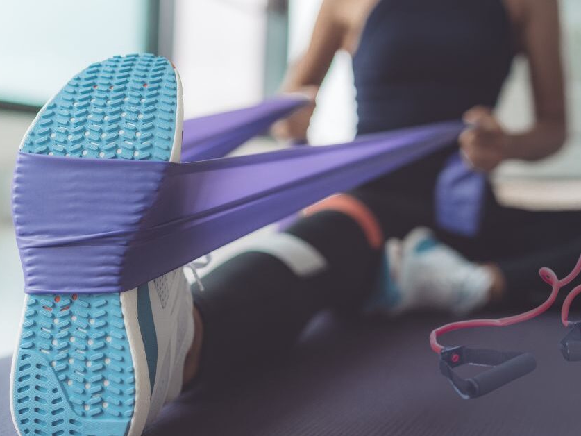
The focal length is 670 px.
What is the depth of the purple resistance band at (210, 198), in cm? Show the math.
Endpoints: (13, 225), (463, 128)
Actual size ≈ 33.2 cm
Size in pixels = √((463 − 13)² + (225 − 128)²) = 460 px
Depth = focal length × actual size / size in pixels = 670 × 33.2 / 460 = 48.4 cm
